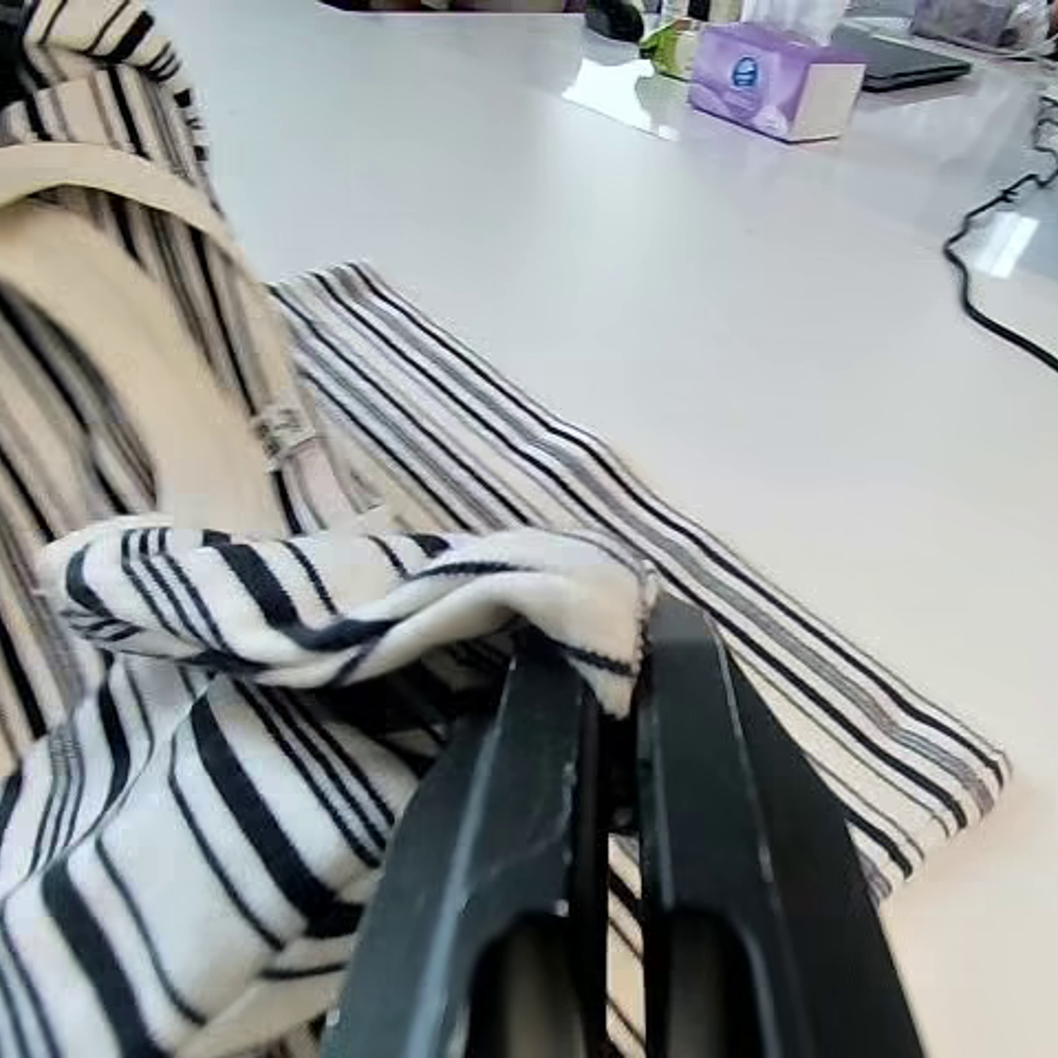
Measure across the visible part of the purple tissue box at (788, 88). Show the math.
True size: about 15.1 cm
Edges: (695, 60), (851, 107)
Apparent size = sqrt((851 - 695)^2 + (107 - 60)^2) = 163 px
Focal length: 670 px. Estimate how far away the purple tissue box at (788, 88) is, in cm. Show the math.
Distance = focal length * true size / apparent size = 670 * 15.1 / 163 = 62.1 cm
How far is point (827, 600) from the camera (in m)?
0.23
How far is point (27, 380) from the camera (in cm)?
15.7
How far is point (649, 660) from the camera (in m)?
0.07
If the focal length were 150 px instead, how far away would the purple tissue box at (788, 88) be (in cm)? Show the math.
Distance = focal length * true size / apparent size = 150 * 15.1 / 163 = 13.9 cm
